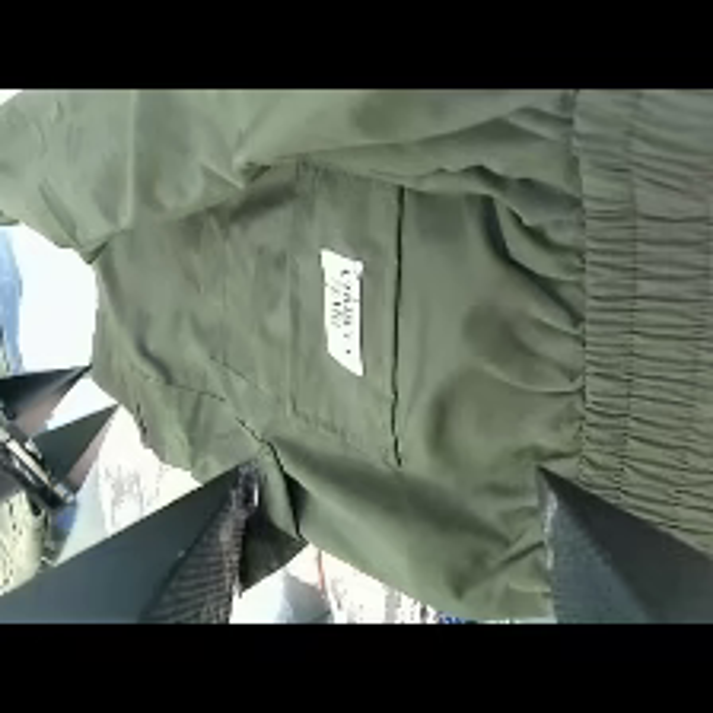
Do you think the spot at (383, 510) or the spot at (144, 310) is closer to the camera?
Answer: The spot at (383, 510)
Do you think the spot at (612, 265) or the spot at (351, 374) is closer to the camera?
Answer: The spot at (612, 265)
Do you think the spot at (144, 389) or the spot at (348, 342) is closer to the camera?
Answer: The spot at (348, 342)
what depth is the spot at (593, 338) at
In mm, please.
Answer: 252 mm
